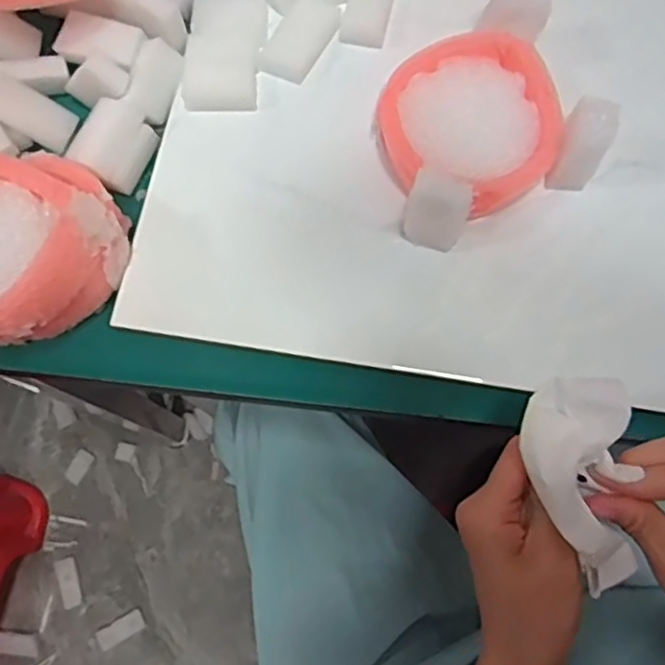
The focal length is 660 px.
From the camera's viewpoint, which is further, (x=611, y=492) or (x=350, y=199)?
(x=350, y=199)

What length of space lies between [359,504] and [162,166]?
0.284m

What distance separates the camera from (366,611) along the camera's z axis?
18.76 inches

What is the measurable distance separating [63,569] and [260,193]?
0.891 meters

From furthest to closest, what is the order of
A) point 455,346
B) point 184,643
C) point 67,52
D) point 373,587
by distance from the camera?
point 184,643
point 373,587
point 67,52
point 455,346

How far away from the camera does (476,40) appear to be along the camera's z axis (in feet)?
1.236

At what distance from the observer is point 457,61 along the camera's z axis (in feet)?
1.236

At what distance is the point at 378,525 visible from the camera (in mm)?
508

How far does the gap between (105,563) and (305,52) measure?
2.977ft

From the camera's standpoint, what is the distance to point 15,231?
13.10 inches

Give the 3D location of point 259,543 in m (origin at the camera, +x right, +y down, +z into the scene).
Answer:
(-0.055, 0.158, 0.508)

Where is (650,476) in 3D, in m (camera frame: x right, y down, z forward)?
(0.127, 0.057, 0.266)

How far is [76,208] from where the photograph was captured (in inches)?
12.91

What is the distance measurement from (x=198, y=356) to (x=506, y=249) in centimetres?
18.2

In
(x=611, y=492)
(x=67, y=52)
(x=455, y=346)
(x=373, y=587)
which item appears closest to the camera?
(x=611, y=492)

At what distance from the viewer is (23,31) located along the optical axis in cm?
40.8

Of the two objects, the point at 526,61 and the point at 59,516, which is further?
the point at 59,516

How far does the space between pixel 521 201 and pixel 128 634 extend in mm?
937

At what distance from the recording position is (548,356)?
35.8cm

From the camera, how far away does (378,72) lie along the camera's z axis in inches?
15.90

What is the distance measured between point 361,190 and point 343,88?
71mm

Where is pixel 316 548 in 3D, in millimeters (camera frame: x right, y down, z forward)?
(-12, 156, 489)
